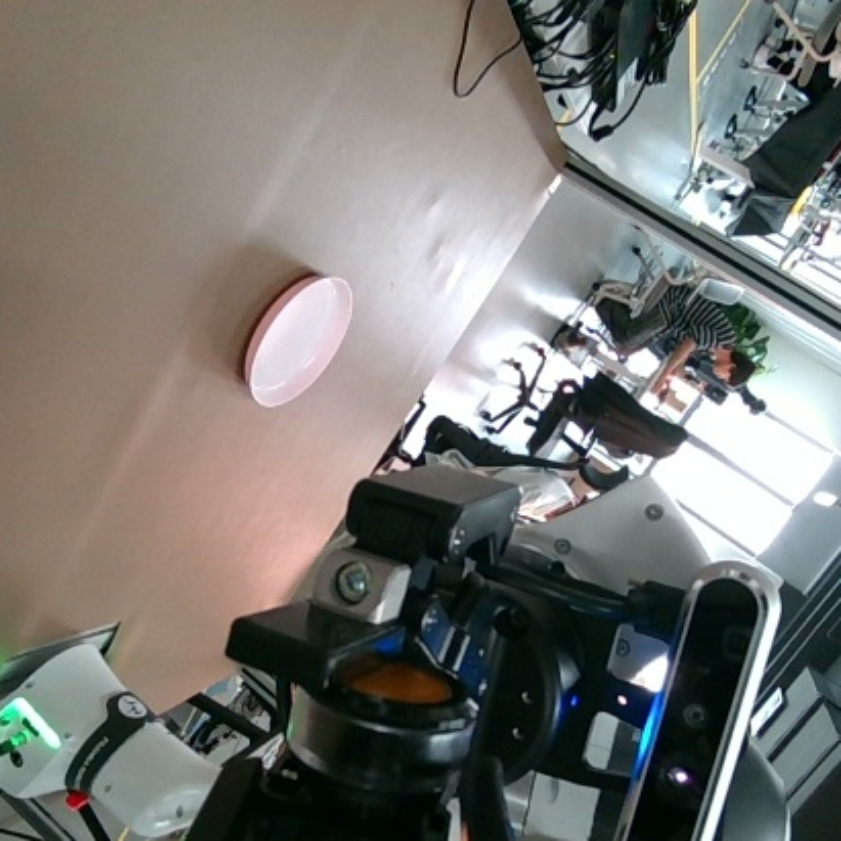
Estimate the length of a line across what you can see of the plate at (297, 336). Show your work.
Real size ≈ 18.1 cm
Opposite edges: (255, 400), (336, 279)
Apparent size = √((336 − 255)² + (400 − 279)²) = 146 px
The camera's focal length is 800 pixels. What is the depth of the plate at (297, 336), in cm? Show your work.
Distance from the camera = focal length × real size ÷ apparent size = 800 × 18.1 ÷ 146 = 99.2 cm
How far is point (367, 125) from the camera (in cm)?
86.1
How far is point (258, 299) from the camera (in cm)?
88.9
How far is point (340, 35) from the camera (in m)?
0.733
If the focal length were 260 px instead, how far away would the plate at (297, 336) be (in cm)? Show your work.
Distance from the camera = focal length × real size ÷ apparent size = 260 × 18.1 ÷ 146 = 32.2 cm
